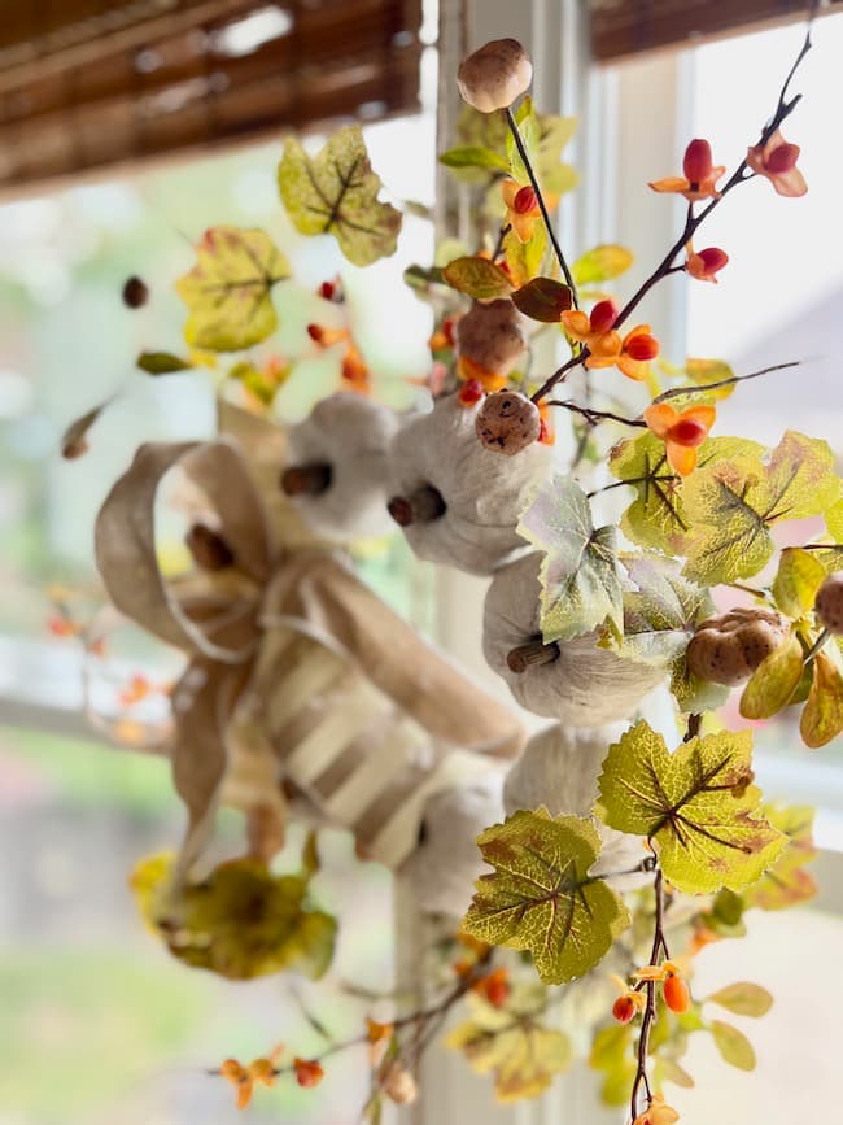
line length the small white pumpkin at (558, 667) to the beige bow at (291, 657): 221 mm
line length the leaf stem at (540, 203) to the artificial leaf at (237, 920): 396 mm
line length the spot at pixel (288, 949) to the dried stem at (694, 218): 395 mm
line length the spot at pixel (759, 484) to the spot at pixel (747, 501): 7 mm
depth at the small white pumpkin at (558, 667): 612 mm
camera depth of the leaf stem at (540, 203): 577 mm
